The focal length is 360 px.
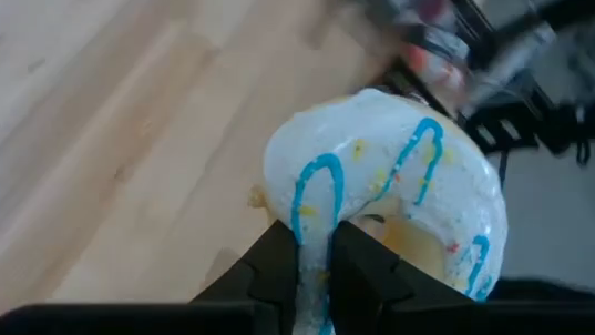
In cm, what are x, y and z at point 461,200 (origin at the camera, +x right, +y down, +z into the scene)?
(4.4, 0.9, 10.0)

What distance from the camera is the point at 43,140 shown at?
0.227 metres

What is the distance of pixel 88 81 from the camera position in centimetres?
24.9

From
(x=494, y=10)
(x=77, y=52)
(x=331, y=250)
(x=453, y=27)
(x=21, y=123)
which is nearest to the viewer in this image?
(x=331, y=250)

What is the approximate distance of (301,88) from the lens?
365 mm

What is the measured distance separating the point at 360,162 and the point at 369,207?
0.55 inches

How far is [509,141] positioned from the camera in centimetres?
68.5

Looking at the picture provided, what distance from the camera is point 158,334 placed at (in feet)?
0.113

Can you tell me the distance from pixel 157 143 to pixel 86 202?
65mm

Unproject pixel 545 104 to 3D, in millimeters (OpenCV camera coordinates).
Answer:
(445, -112, 662)

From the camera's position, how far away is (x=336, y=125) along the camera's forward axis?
3.61 inches

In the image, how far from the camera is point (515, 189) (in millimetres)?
2380

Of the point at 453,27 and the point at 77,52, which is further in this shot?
the point at 453,27

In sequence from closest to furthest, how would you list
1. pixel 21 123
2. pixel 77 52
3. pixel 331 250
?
pixel 331 250 → pixel 21 123 → pixel 77 52

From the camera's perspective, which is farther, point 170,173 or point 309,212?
point 170,173

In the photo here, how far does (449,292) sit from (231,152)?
26.0cm

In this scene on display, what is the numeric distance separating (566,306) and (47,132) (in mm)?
275

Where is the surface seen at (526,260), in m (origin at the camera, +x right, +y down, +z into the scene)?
(1.427, 0.578, 2.303)

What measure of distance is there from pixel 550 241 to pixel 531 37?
2553 millimetres

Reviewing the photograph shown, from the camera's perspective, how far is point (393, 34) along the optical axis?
0.450 meters

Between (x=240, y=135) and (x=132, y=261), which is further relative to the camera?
(x=240, y=135)

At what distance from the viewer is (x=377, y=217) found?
0.103 m

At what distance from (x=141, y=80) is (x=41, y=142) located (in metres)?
0.083
